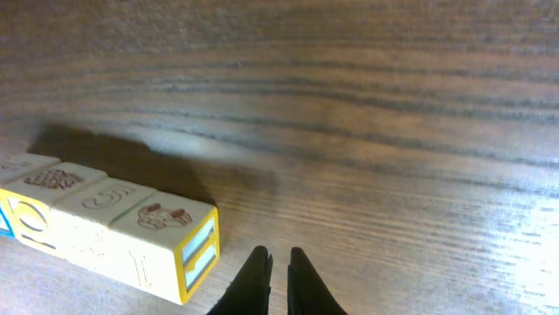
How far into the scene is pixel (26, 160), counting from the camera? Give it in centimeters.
14.4 cm.

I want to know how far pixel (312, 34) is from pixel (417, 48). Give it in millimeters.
That's roughly 30 mm.

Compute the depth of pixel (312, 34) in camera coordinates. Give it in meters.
Roughly 0.086 m.

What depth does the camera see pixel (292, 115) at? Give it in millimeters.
Roughly 98 mm from the viewpoint.

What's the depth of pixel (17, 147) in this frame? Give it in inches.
It's about 6.3 in away.

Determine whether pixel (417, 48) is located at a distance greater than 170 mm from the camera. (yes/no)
no

